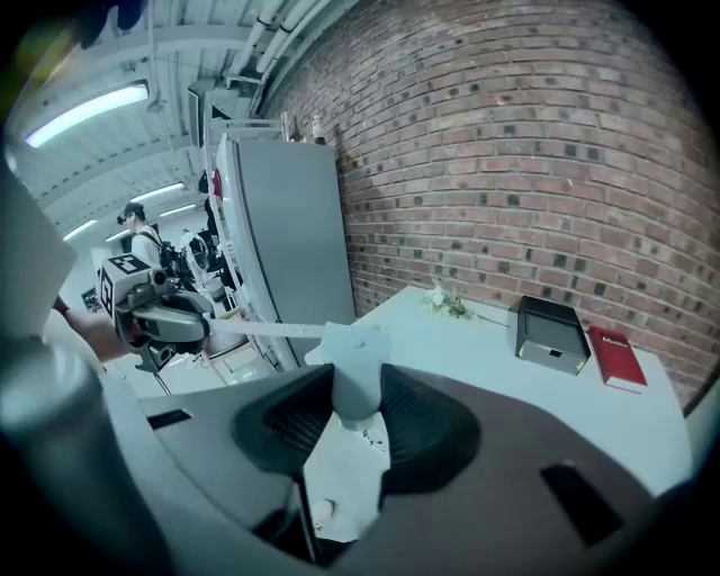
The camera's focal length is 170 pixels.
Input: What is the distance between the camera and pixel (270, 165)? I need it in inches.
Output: Approximately 23.1 in.
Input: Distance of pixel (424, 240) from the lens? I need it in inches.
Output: Approximately 27.7 in.
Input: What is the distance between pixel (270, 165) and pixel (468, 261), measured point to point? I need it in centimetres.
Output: Approximately 90.6 cm.
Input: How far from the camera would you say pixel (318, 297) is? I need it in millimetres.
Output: Approximately 918 mm.
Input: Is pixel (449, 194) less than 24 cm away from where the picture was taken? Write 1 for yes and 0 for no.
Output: 0
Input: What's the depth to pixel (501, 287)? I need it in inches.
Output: Approximately 21.0 in.
